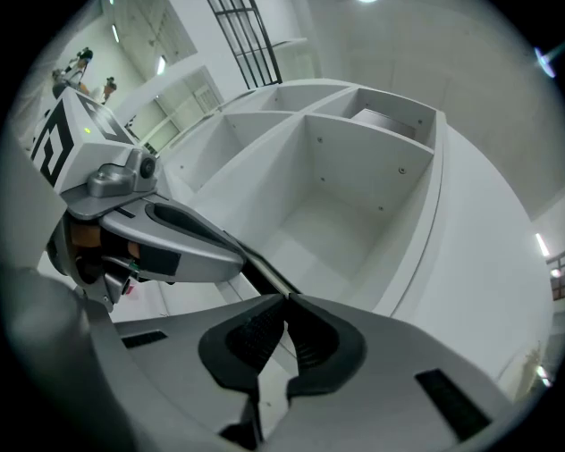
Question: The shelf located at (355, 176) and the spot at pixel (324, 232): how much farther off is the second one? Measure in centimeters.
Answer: 8.5 cm

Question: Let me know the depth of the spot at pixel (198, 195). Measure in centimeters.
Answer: 21.0 cm

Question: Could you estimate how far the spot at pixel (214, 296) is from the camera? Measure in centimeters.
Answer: 38.8 cm

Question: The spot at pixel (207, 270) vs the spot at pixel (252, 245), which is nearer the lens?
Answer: the spot at pixel (207, 270)

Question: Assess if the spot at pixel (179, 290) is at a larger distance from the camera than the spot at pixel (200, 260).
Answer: yes

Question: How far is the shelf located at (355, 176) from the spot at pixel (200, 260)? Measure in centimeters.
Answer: 34.8 cm

